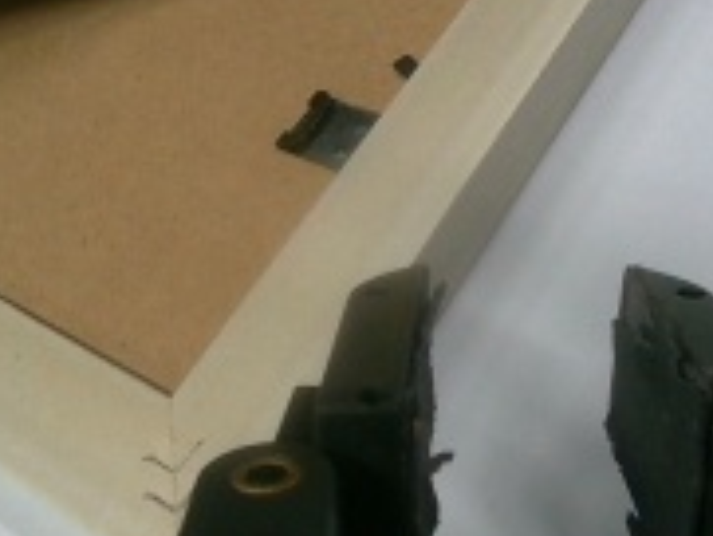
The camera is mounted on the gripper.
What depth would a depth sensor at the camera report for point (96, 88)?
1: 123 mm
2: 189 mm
2: 189 mm
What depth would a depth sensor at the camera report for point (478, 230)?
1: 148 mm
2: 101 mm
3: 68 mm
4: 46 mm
1: 148 mm
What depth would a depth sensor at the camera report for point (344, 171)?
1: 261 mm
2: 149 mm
2: 149 mm
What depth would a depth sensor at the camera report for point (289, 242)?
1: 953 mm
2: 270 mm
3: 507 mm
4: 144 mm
4: 144 mm
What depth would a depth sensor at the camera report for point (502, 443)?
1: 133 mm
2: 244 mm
1: 133 mm
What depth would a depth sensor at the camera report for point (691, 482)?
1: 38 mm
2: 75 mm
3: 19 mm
2: 75 mm
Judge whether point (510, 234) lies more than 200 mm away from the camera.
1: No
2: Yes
1: No
